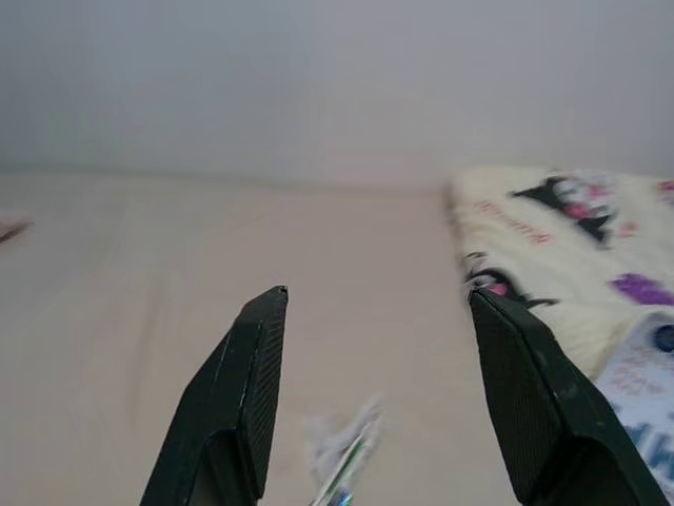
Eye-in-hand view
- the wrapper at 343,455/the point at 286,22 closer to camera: The wrapper at 343,455.
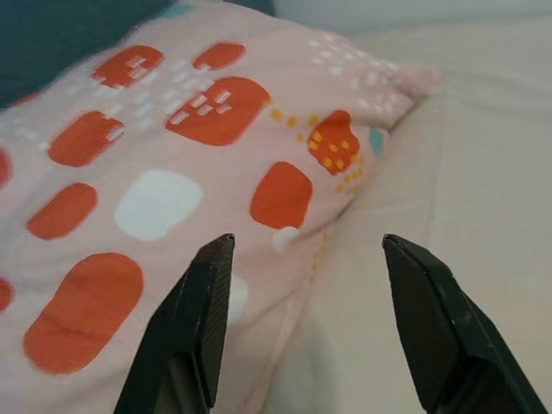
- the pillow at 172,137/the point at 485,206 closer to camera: The pillow at 172,137.
